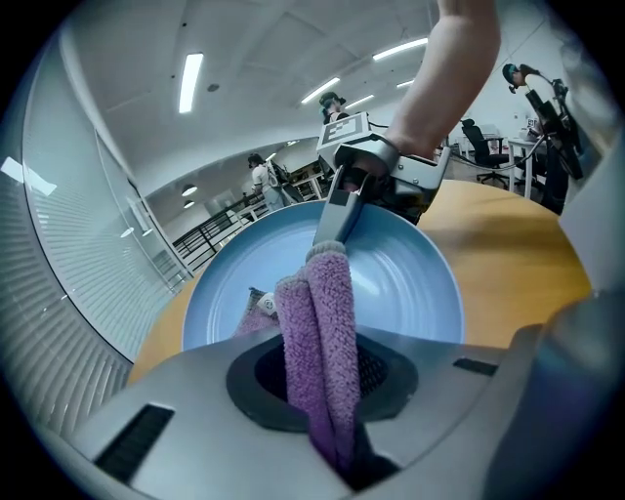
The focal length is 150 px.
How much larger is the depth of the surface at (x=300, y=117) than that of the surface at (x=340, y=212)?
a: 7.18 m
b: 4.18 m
b: 4.18 m
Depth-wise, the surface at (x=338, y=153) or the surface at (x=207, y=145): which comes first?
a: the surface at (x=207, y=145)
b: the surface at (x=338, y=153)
b: the surface at (x=338, y=153)
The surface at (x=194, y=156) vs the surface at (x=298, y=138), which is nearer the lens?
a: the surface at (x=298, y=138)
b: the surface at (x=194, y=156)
b: the surface at (x=194, y=156)
